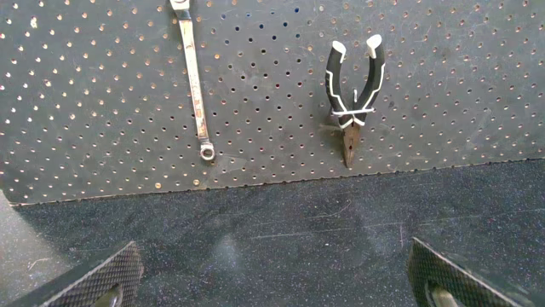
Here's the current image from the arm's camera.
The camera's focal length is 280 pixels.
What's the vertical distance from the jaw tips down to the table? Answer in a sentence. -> To bring its tips level with the table, the hand must descend 0.148 m.
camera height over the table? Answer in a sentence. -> The camera is 0.228 m above the table.
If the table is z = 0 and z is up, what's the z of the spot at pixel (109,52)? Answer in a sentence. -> The spot at pixel (109,52) is 0.185 m above the table.
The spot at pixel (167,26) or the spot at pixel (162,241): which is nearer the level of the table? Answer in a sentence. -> Of the spot at pixel (167,26) and the spot at pixel (162,241), the spot at pixel (162,241) is lower.
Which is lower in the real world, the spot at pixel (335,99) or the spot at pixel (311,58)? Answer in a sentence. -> Of the spot at pixel (335,99) and the spot at pixel (311,58), the spot at pixel (335,99) is lower.
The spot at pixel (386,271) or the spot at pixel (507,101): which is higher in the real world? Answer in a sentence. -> The one that's higher is the spot at pixel (507,101).
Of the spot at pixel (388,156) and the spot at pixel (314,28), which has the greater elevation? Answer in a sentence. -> Of the spot at pixel (388,156) and the spot at pixel (314,28), the spot at pixel (314,28) is higher.
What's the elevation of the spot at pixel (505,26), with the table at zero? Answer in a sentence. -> Measured up from the table, the spot at pixel (505,26) is at 0.174 m.
